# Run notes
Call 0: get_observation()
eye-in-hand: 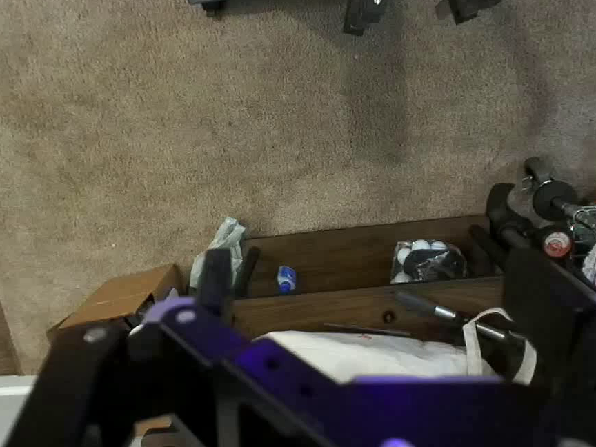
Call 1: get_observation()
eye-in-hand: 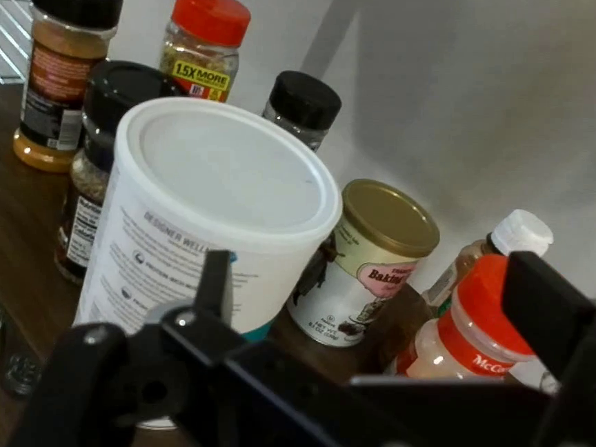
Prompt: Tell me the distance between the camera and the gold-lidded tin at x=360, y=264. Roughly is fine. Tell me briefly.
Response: Depth: 1 ft.

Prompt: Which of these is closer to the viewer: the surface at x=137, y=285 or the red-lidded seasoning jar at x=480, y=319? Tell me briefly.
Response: Closer: the surface at x=137, y=285

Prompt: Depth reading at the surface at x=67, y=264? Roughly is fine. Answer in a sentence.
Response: Its depth is about 1 ft.

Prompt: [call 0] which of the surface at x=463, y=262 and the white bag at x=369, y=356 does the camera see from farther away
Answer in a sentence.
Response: The surface at x=463, y=262, it's more distant.

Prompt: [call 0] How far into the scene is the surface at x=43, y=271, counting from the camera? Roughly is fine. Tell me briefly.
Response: Approximately 5 ft.

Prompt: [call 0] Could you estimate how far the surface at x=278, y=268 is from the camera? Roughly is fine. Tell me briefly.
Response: Looks like 4 ft.

